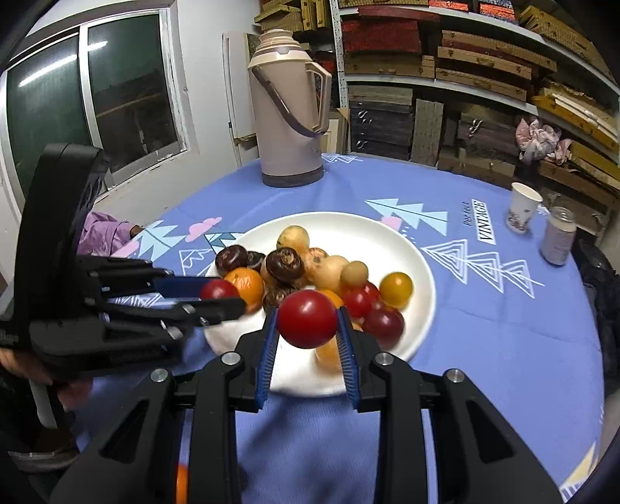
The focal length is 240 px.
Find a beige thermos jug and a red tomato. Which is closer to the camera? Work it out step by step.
Beige thermos jug: at (289, 121), depth: about 42.6 cm
Red tomato: at (306, 314), depth: about 10.6 cm
Compare the depths: 10.6 < 42.6
Closer: red tomato
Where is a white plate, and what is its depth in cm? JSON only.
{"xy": [353, 237], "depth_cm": 32.7}
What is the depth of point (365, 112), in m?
1.203
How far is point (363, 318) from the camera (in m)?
0.201
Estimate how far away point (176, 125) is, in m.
1.160
